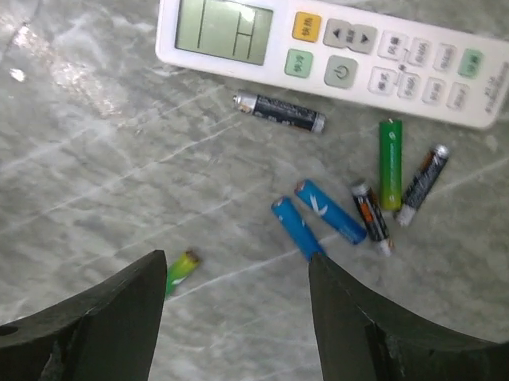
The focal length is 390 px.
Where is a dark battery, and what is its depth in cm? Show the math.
Position in the image: (274, 110)
Edge pixels: (234, 97), (324, 125)
Size in pixels = sqrt((324 - 234)^2 + (125 - 97)^2) = 94 px
Physical size: about 4.4 cm
Depth = focal length * physical size / size in pixels = 390 * 4.4 / 94 = 18.3 cm
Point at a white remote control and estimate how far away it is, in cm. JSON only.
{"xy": [225, 28], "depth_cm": 15.9}
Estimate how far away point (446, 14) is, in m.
0.17
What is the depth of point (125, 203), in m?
0.21
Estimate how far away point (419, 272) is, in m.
0.22
